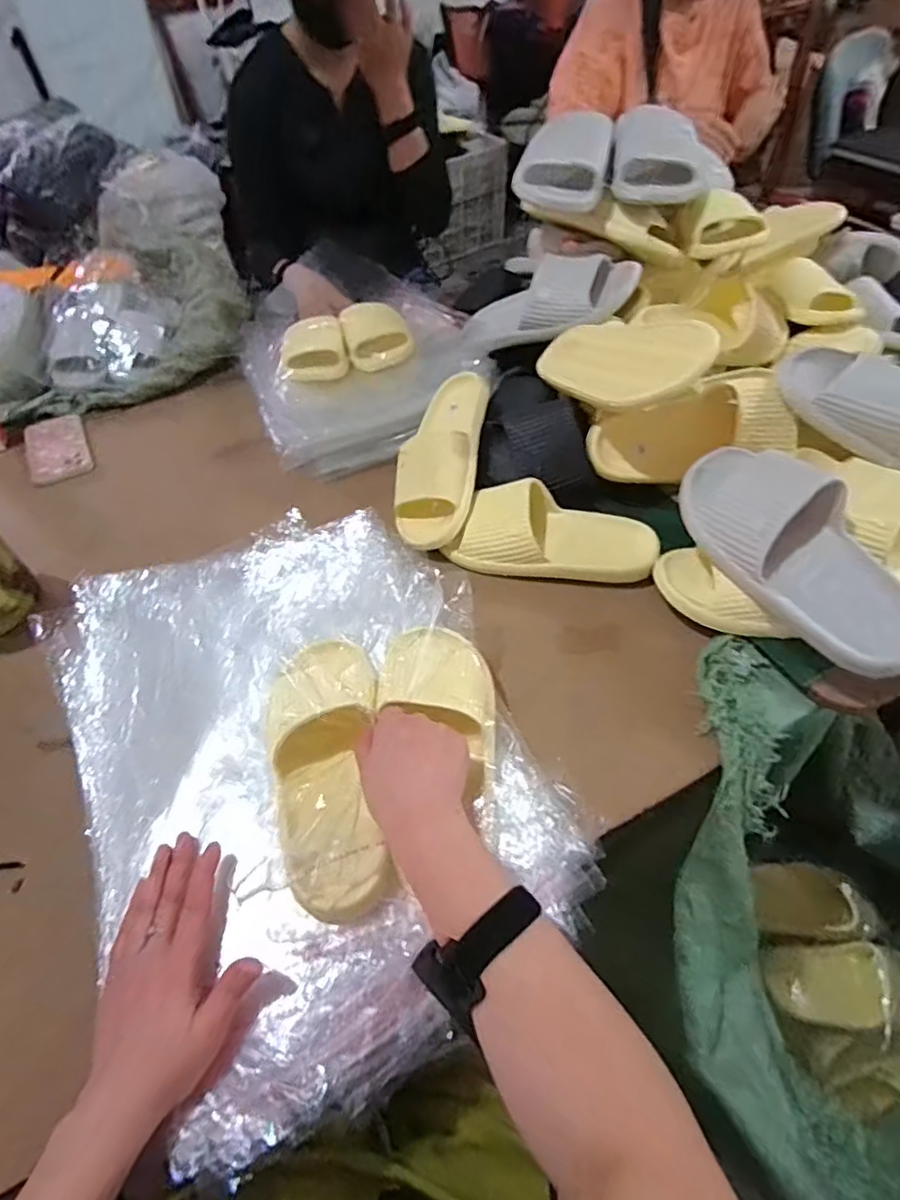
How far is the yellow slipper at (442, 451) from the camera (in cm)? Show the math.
Opposite edges: (455, 375), (424, 552)
Actual size parallel to the image plane ≈ 22.5 cm
Size in pixels = √((455 − 424)² + (552 − 375)²) = 180 px
Focal length ≈ 600 px
Depth = focal length × actual size / size in pixels = 600 × 22.5 / 180 = 75.0 cm
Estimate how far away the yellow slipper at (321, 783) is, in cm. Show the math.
Opposite edges: (318, 642), (342, 924)
Actual size parallel to the image plane ≈ 23.6 cm
Size in pixels = √((342 − 318)² + (924 − 642)²) = 283 px
Depth = focal length × actual size / size in pixels = 600 × 23.6 / 283 = 50.0 cm
